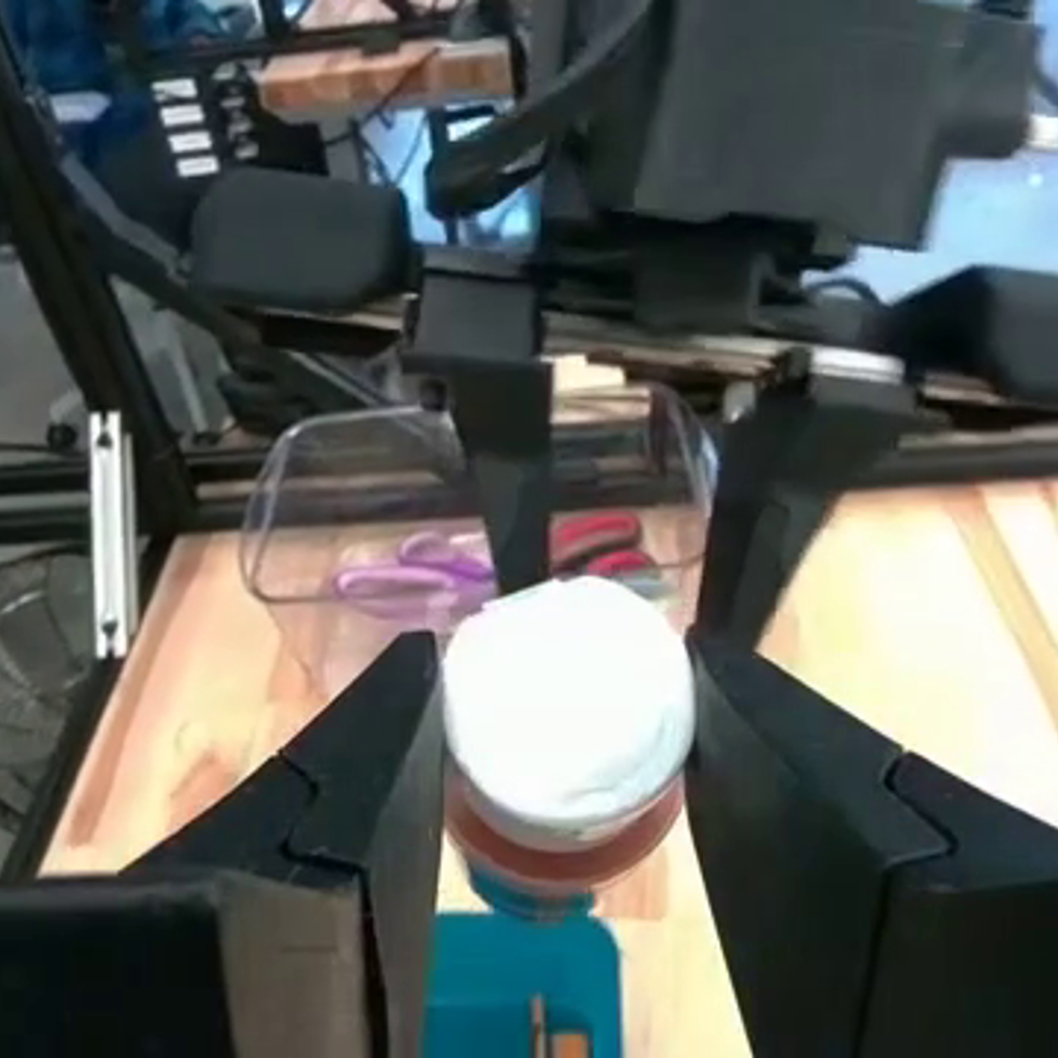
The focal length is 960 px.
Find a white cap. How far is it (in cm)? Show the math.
Location: (568, 686)
Opposite edges: (531, 588), (613, 834)
Size in the image = sqrt((613 - 531)^2 + (834 - 588)^2) = 259 px
True size ≈ 2.7 cm
Distance from the camera = focal length * true size / size in the image = 960 * 2.7 / 259 = 10.0 cm
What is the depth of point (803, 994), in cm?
7.5
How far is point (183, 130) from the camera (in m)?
1.618
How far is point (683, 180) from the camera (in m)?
0.140
